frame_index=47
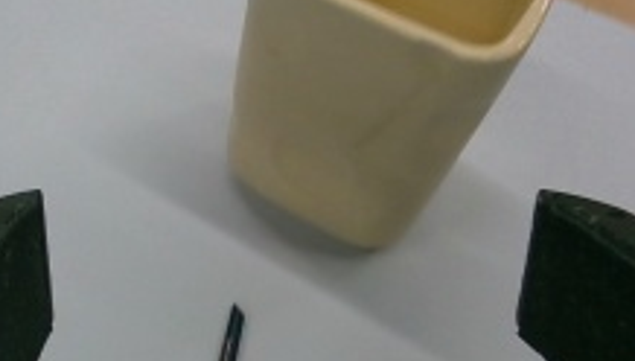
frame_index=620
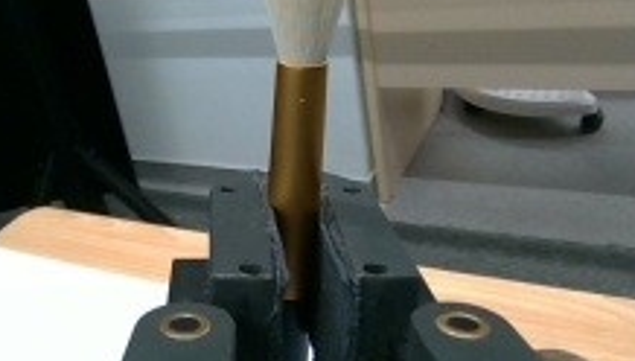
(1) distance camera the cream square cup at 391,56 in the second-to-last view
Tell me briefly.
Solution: Its depth is about 17.6 cm.
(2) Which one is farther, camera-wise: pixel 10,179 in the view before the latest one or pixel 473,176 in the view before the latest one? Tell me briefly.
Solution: Pixel 473,176 in the view before the latest one, I'd say.
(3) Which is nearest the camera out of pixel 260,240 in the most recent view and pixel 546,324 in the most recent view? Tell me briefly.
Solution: Pixel 260,240 in the most recent view is nearer.
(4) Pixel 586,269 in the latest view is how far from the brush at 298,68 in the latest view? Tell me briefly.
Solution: The distance is about 137.8 cm.
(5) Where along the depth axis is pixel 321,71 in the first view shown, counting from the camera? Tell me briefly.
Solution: Maybe 19.0 cm.
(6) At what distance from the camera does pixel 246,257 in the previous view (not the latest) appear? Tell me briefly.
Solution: Looks like 24.4 cm.
